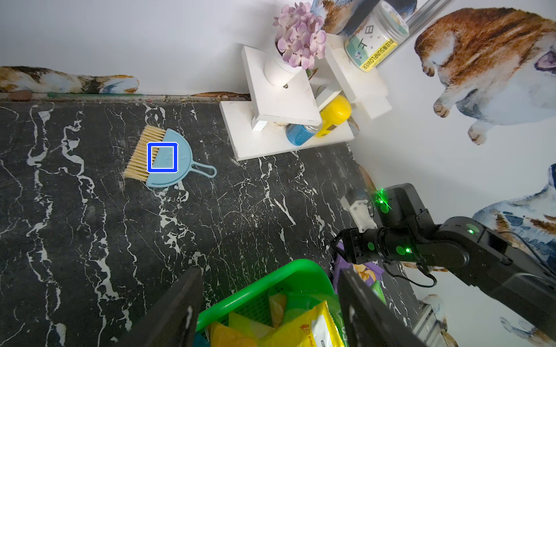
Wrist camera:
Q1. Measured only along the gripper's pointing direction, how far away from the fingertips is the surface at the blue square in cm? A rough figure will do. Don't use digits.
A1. twenty-nine centimetres

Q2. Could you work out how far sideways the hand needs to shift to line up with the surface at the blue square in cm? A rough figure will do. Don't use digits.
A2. twenty-two centimetres left

